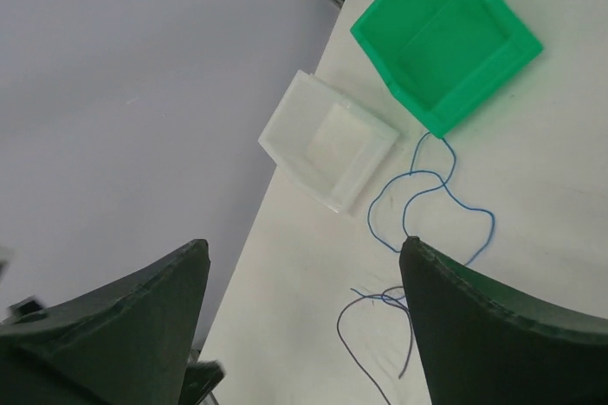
How far sideways must you move the gripper to be aligned with the small white box at pixel (326, 141)?
0.035 m right

Operator question: is the green bin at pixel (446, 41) on the right of the gripper? Write 1 for yes and 0 for no.
1

How much more must the gripper move forward for its fingers to be level with the small white box at pixel (326, 141)?
0.319 m

